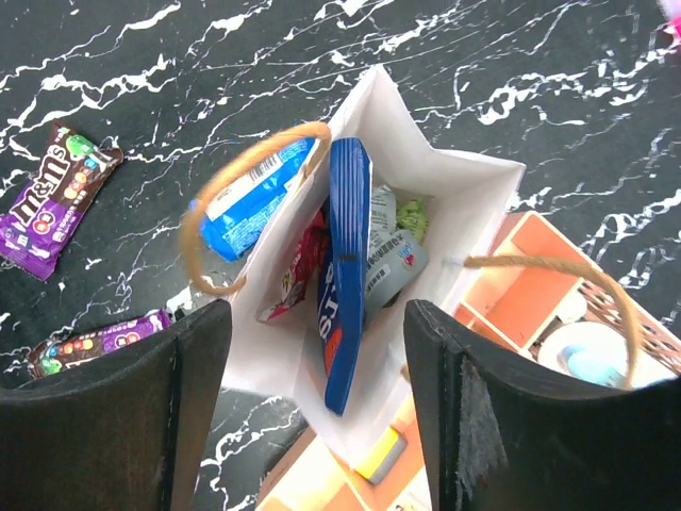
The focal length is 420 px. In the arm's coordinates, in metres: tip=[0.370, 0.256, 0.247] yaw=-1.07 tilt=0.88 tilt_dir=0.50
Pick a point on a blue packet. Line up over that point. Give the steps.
Blue packet: pixel (344, 263)
Spot straight below the gripper: (321, 284)
Gap right in the picture ≈ 0.012 m
Gap up in the picture ≈ 0.015 m
Picture right, in the arm's axes = (cos(yaw), sin(yaw)) = (cos(-1.07), sin(-1.07)) = (0.480, -0.877)
Picture up, in the arm's axes = (-sin(yaw), cos(yaw)) = (0.877, 0.480)
Move = gap right · picture right + gap up · picture up = 0.012 · (0.480, -0.877) + 0.015 · (0.877, 0.480) = (0.019, -0.003) m
Target = tip + move = (0.370, 0.256) + (0.019, -0.003) = (0.389, 0.253) m
Length of the move = √(0.019² + (-0.003)²) = 0.019 m
Lined up before moving (within 0.02 m)? 0.019 < 0.02, so yes
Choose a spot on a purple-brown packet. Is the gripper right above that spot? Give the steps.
Purple-brown packet: pixel (38, 226)
Spot straight below the gripper: (321, 284)
Gap right in the picture ≈ -0.235 m
Gap up in the picture ≈ 0.043 m
Picture right, in the arm's axes = (cos(yaw), sin(yaw)) = (cos(-1.07), sin(-1.07)) = (0.480, -0.877)
Picture up, in the arm's axes = (-sin(yaw), cos(yaw)) = (0.877, 0.480)
Move = gap right · picture right + gap up · picture up = -0.235 · (0.480, -0.877) + 0.043 · (0.877, 0.480) = (-0.075, 0.227) m
Target = tip + move = (0.370, 0.256) + (-0.075, 0.227) = (0.295, 0.483) m
Length of the move = √((-0.075)² + 0.227²) = 0.239 m
Lined up (within 0.02 m)? 0.239 ≥ 0.02, so no
